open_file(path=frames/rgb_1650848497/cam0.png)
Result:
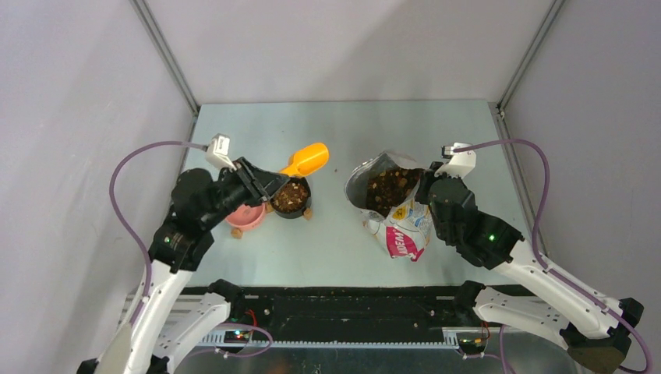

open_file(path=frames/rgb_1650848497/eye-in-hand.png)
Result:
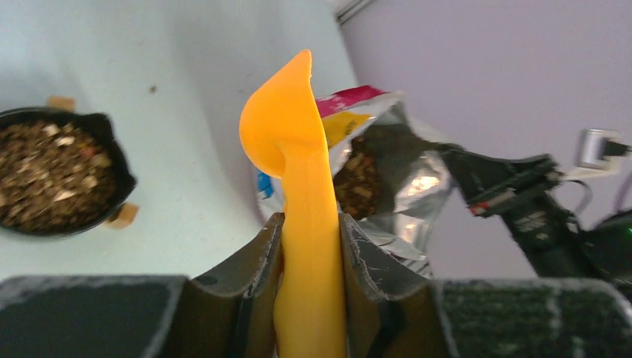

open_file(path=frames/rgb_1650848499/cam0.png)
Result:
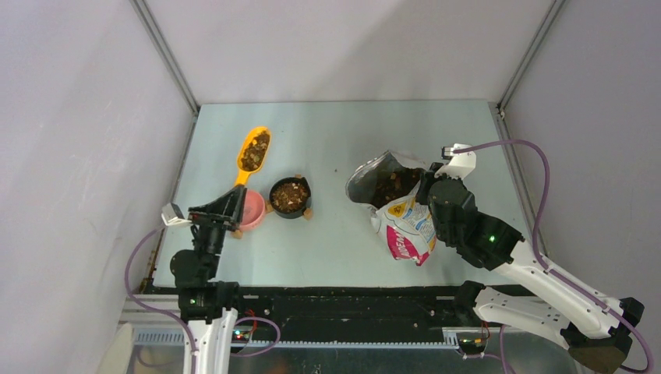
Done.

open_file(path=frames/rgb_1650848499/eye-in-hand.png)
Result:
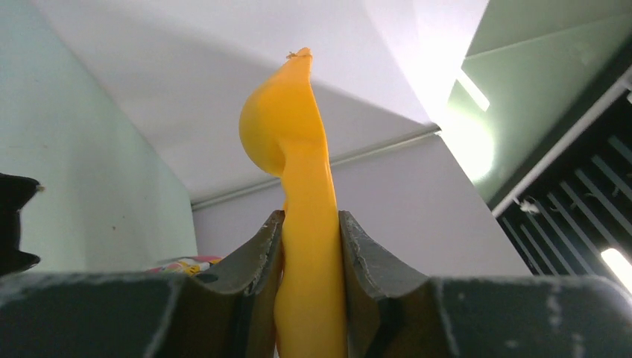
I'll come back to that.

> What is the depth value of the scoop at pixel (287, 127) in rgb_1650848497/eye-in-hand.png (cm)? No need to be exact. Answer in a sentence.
The scoop at pixel (287, 127) in rgb_1650848497/eye-in-hand.png sits about 17 cm away.
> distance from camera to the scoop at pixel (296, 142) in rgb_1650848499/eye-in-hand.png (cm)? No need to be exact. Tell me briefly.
Approximately 16 cm.
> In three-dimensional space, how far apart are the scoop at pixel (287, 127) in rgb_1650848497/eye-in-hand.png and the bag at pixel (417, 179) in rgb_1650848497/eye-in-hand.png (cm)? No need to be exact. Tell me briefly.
Straight line: 28 cm.
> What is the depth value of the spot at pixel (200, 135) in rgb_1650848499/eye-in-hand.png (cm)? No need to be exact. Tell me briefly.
Roughly 86 cm.
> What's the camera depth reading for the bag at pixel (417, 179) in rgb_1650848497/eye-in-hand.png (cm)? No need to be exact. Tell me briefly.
41 cm from the camera.
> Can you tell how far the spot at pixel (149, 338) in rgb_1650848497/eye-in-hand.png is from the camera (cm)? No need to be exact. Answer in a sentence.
The spot at pixel (149, 338) in rgb_1650848497/eye-in-hand.png sits about 3 cm away.
